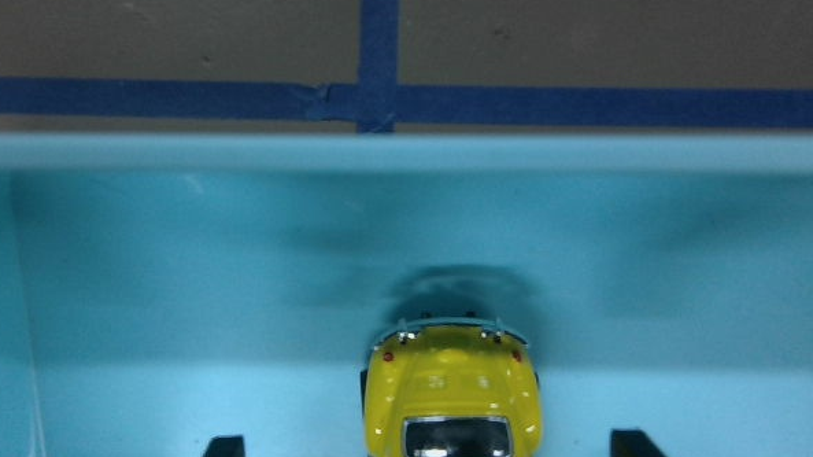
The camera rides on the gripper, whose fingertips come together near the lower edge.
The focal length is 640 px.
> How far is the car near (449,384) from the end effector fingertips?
Roughly 0.8 inches
